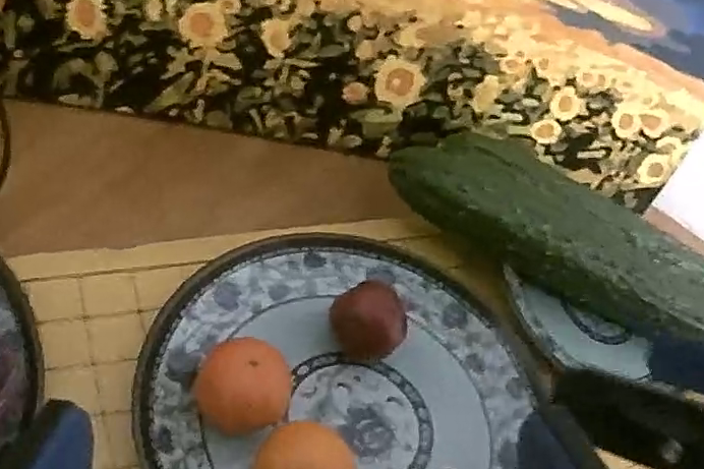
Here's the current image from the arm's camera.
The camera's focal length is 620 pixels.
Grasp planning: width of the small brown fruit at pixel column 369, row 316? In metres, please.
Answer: 0.030
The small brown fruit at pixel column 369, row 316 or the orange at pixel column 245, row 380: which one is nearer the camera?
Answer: orange
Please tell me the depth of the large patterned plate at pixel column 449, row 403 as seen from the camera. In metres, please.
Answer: 0.259
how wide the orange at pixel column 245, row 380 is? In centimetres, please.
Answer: 3.5
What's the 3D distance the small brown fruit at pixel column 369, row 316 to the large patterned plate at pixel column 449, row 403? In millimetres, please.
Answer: 56
